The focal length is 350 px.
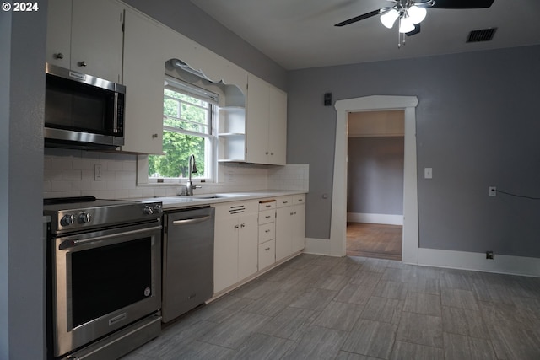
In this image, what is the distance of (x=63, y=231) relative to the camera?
172cm

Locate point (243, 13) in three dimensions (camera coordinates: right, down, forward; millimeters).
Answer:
(-255, -1592, 3369)

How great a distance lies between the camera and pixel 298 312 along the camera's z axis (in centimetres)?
284

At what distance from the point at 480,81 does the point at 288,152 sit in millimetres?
2584

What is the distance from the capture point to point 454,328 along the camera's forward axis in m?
2.59

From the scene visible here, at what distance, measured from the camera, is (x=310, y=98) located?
5070mm

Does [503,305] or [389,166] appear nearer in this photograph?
[503,305]

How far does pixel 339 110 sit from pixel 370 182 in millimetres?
3961

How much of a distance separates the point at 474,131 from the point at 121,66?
13.1ft

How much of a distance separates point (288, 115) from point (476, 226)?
2854 millimetres

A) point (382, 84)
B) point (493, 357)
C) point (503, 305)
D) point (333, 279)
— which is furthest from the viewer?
point (382, 84)

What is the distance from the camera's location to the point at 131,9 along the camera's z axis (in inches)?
96.5

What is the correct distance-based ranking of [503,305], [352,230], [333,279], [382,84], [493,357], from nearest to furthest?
[493,357] → [503,305] → [333,279] → [382,84] → [352,230]

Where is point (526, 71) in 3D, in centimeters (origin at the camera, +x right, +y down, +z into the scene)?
(298, -126, 408)

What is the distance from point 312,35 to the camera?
388 cm

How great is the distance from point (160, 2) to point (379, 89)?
9.92 feet

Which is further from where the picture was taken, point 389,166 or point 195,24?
point 389,166

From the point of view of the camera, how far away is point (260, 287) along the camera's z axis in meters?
3.43

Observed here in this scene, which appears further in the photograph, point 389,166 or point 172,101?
point 389,166

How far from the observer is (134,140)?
250 cm

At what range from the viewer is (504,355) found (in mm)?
2186

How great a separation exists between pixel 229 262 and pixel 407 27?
248 cm

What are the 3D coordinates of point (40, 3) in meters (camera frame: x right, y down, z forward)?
(-0.96, -0.74, 1.47)
